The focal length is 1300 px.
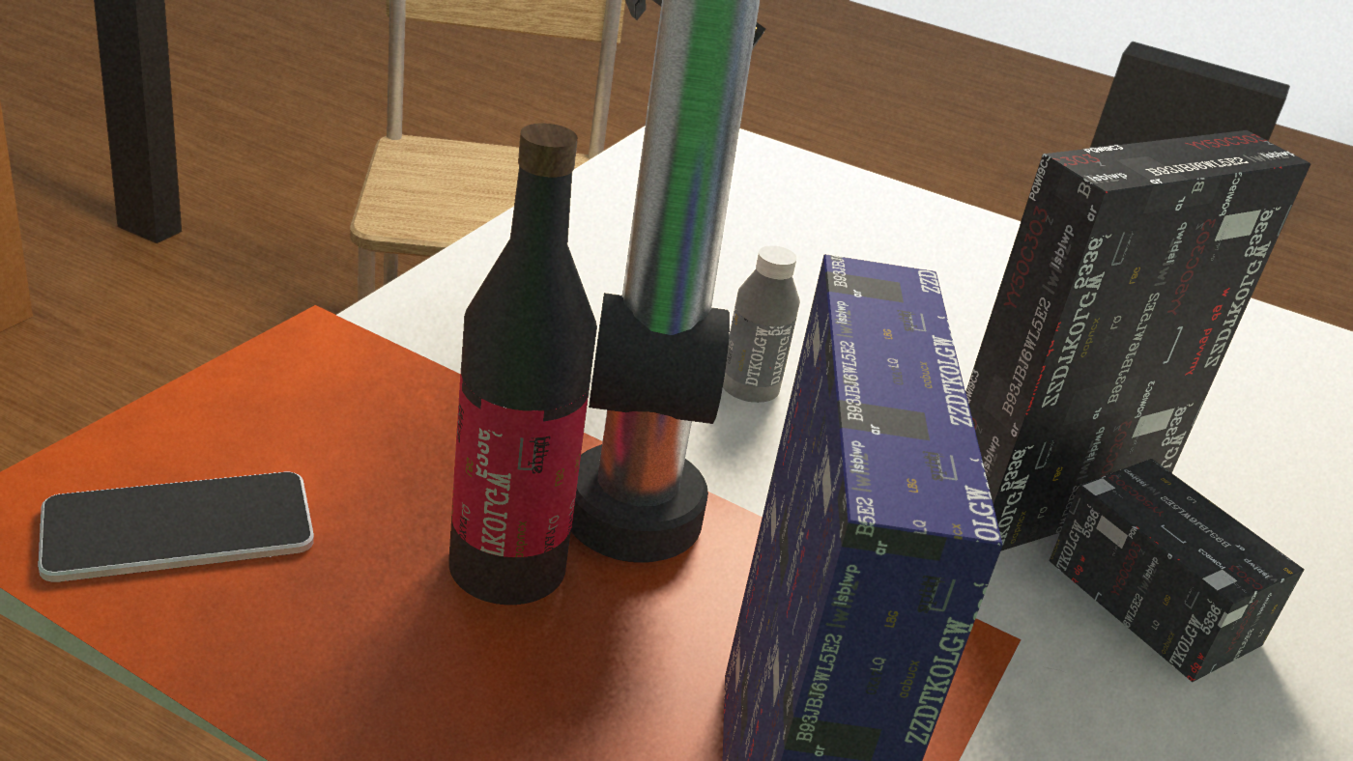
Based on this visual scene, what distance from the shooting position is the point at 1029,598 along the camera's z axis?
2.923 feet

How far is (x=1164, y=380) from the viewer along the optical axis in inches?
35.79

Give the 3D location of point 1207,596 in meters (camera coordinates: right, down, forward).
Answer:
(0.336, 0.137, 0.820)

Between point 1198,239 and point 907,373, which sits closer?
point 907,373

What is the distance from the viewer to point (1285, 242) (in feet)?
12.48

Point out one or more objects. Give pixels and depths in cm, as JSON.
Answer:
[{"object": "phone", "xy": [172, 525], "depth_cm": 81.6}]

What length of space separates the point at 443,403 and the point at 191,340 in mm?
1802

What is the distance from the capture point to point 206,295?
8.980ft

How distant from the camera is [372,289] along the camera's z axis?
2.18 m

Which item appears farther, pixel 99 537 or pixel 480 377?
pixel 99 537

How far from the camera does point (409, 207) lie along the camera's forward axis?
221.5cm

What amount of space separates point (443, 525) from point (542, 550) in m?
0.10

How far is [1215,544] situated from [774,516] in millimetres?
360

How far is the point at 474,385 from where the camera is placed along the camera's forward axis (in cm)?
73.4

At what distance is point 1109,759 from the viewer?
0.78m

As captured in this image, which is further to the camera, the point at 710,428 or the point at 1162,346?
the point at 710,428

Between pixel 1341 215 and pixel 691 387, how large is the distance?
12.752 ft

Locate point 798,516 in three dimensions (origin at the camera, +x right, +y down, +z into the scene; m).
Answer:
(0.055, 0.061, 0.580)
